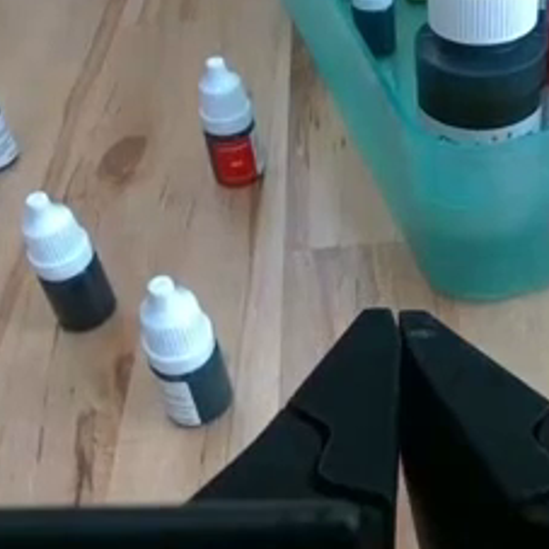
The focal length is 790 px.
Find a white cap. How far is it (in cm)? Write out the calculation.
Location: (177, 325)
Edges: (177, 286), (177, 373)
Size in pixels = 373 - 286 = 87 px
Physical size ≈ 2.2 cm
Depth = focal length * physical size / size in pixels = 790 * 2.2 / 87 = 20.0 cm
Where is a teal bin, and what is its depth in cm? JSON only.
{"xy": [533, 211], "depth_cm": 20.8}
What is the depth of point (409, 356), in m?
0.09
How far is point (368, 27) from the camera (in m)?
0.34
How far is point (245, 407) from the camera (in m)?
0.22
